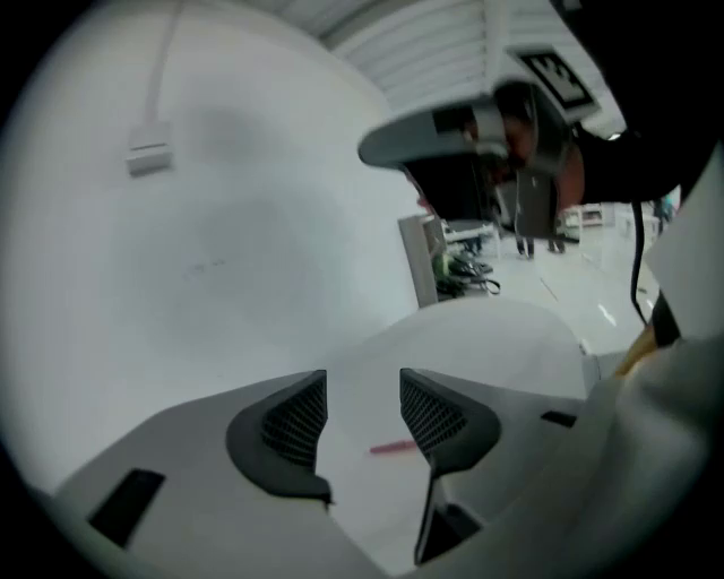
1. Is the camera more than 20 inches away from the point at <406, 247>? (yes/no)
yes
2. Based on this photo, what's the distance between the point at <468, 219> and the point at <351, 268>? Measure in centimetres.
I'd say 46.6 centimetres.
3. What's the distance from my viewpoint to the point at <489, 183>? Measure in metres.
Depth: 0.103 metres.
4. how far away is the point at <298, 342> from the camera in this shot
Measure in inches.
Somewhere near 15.5 inches.
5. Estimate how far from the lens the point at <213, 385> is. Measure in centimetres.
22.8 centimetres.
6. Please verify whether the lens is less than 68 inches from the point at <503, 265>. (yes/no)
no
